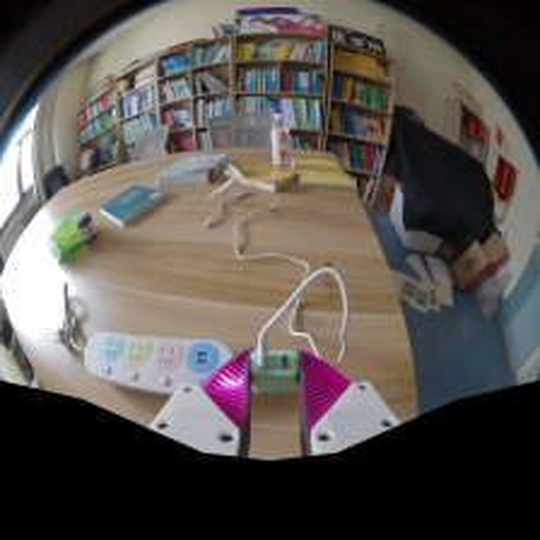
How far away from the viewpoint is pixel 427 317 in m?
1.084

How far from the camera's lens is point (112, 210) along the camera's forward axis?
51.4 centimetres

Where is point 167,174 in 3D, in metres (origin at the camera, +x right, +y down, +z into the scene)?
(-0.359, -0.331, 0.618)

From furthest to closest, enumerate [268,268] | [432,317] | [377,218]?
[377,218]
[432,317]
[268,268]

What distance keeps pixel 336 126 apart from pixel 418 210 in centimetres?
104.6

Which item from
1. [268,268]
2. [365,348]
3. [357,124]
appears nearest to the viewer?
[365,348]

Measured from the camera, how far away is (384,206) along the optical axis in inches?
76.08

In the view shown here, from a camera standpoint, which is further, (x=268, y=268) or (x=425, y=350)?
(x=425, y=350)

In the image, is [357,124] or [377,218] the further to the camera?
[377,218]

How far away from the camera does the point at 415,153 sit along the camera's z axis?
1241 millimetres

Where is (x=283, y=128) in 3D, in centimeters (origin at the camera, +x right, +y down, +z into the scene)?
(4.2, -45.7, 57.4)

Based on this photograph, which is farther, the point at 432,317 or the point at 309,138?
the point at 309,138

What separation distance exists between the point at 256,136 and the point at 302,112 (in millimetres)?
592

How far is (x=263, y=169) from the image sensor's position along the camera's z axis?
655mm

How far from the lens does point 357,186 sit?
1.917m

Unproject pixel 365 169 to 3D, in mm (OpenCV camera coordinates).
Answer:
(935, -984, 1762)

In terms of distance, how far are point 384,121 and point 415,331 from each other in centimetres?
184.5

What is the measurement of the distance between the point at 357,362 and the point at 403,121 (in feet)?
6.862

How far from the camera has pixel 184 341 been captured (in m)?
0.237

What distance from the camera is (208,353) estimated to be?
229 mm

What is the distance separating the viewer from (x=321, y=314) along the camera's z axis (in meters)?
0.307

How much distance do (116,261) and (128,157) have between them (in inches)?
98.05

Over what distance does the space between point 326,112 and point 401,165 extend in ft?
2.625
